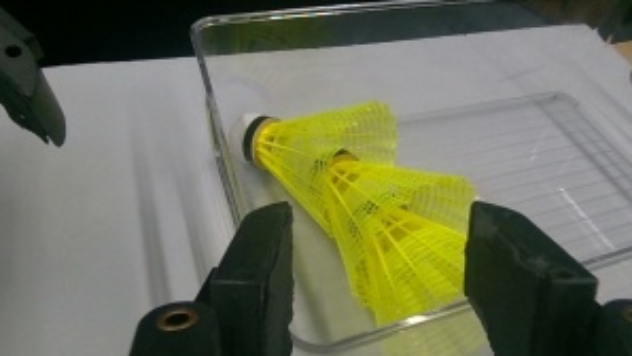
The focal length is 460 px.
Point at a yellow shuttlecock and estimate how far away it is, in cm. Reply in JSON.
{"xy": [293, 145], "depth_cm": 21.4}
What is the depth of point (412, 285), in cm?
16.3
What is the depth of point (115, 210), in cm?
22.3
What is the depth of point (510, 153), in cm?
28.4
